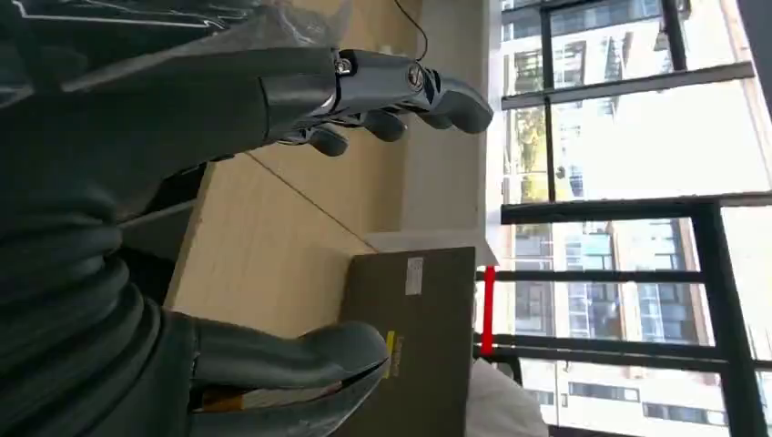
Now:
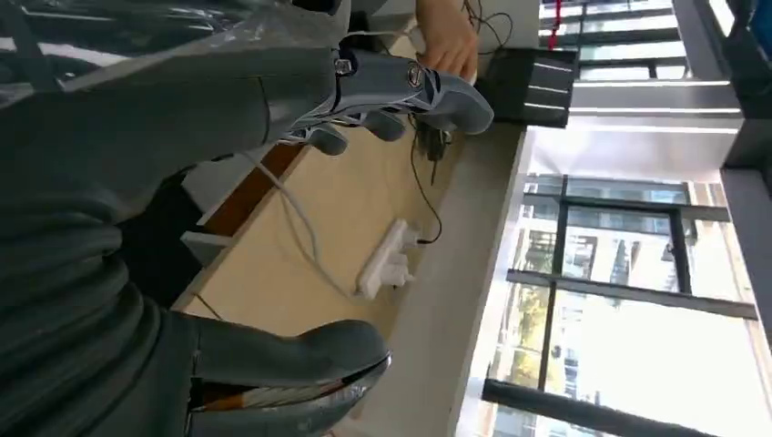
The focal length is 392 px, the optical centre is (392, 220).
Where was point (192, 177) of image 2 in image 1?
hidden
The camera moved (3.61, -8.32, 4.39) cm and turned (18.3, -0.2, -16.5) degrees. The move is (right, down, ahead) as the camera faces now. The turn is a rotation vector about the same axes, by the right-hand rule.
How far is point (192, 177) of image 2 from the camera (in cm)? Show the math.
Same point in image 1: hidden, so can't triangulate
Estimated depth ≈ 125.2 cm
